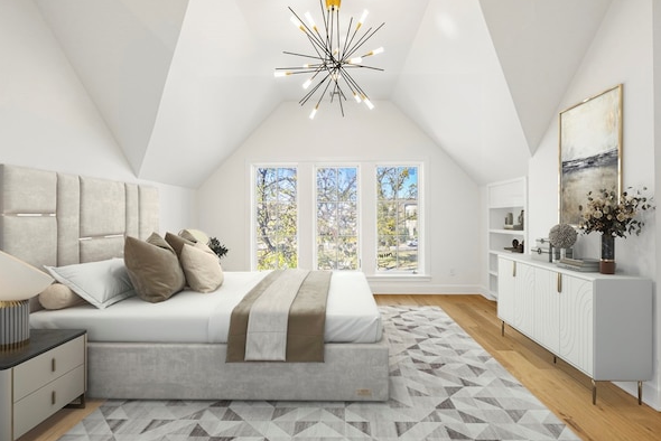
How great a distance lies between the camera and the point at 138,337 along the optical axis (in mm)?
2294

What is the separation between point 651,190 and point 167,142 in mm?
4001

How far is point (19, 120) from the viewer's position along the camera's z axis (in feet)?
7.67

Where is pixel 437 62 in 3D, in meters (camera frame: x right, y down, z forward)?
(1.11, -1.64, 3.69)

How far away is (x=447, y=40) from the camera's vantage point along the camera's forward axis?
3292 mm

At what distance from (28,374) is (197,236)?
7.98 ft

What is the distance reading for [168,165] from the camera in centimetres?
408

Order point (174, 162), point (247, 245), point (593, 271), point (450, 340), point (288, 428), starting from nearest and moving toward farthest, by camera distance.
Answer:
point (288, 428), point (593, 271), point (450, 340), point (174, 162), point (247, 245)

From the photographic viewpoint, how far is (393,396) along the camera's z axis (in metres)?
2.33

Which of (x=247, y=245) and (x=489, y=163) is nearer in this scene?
(x=489, y=163)

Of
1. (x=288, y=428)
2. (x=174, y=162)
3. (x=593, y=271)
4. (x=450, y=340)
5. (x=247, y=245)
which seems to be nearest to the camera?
(x=288, y=428)

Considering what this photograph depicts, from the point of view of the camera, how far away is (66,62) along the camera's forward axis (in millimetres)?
2780

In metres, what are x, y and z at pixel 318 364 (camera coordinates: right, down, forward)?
(-0.07, 0.89, 2.23)

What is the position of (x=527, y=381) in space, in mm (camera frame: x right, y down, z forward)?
(1398, 1141, 2556)

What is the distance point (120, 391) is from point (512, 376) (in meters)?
2.67

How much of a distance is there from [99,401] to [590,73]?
417 centimetres

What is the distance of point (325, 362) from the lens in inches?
87.6

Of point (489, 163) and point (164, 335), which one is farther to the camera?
point (489, 163)

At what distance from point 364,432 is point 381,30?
3.38 meters

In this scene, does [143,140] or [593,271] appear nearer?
[593,271]

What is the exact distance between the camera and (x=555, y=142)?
3.25 metres

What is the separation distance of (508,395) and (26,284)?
9.41ft

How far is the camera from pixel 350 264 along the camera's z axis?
5566 mm
